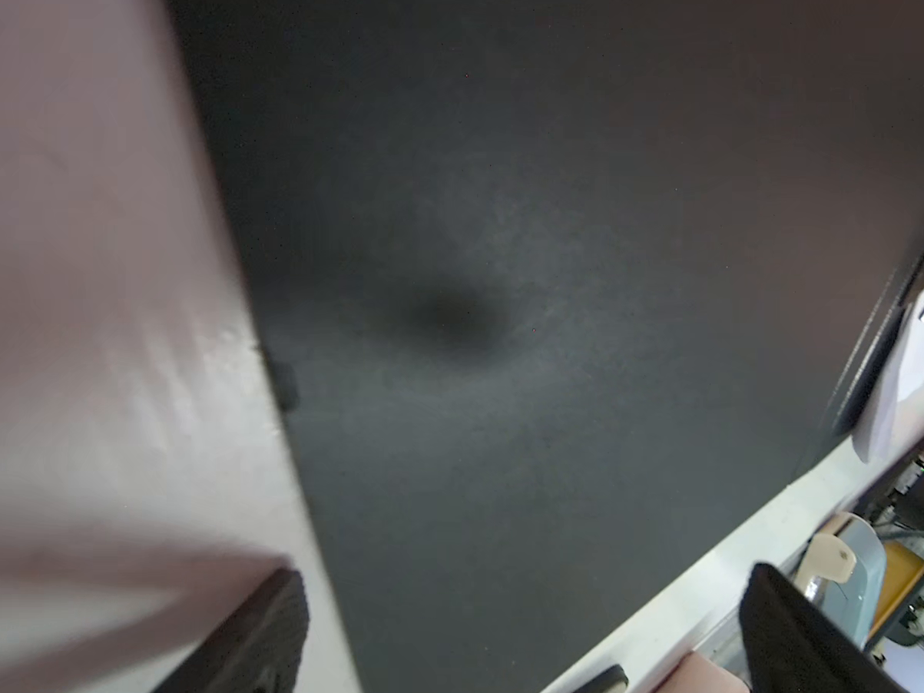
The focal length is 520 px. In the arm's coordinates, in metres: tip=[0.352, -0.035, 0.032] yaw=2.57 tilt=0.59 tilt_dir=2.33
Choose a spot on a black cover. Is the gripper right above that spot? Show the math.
Black cover: pixel (600, 107)
Spot straight below the gripper: (449, 511)
Offset right in the image ≈ 0.031 m
Offset up in the image ≈ 0.074 m
Image right, in the arm's axes = (cos(yaw), sin(yaw)) = (cos(2.57), sin(2.57)) = (-0.841, 0.541)
Image up, in the arm's axes = (-sin(yaw), cos(yaw)) = (-0.541, -0.841)
Move = offset right * image right + offset up * image up = 0.031 * (-0.841, 0.541) + 0.074 * (-0.541, -0.841) = (-0.066, -0.045) m
New position = tip + move = (0.352, -0.035) + (-0.066, -0.045) = (0.286, -0.080) m
Distance to move = sqrt((-0.066)^2 + (-0.045)^2) = 0.080 m
Lined up (within 0.02 m)? 0.080 >= 0.02, so no
